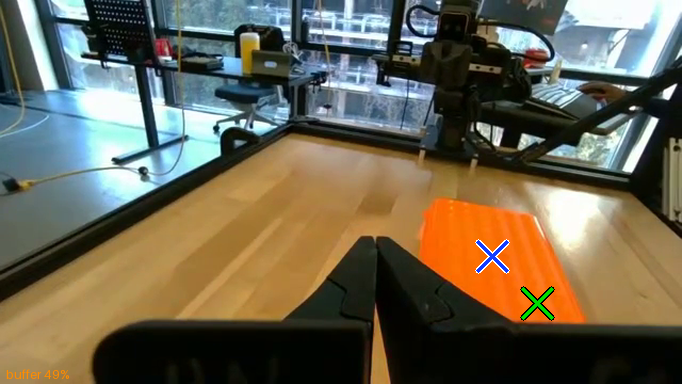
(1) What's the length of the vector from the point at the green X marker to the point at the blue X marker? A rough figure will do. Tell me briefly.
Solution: Around 59 millimetres, point to point.
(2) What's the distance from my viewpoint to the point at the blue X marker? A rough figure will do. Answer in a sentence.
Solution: Its depth is about 318 millimetres.
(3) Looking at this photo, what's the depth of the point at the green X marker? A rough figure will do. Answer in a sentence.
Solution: It's 267 millimetres away.
